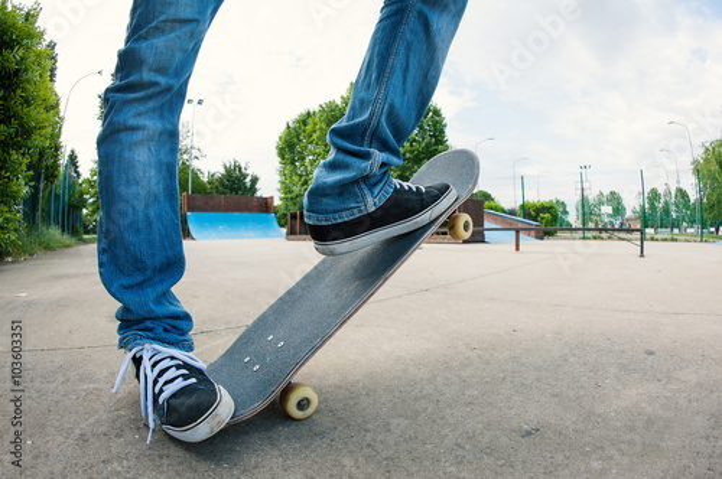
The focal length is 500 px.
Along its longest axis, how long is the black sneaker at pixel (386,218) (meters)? 0.302 m
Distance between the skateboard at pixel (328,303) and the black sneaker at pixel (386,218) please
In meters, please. 0.205 m
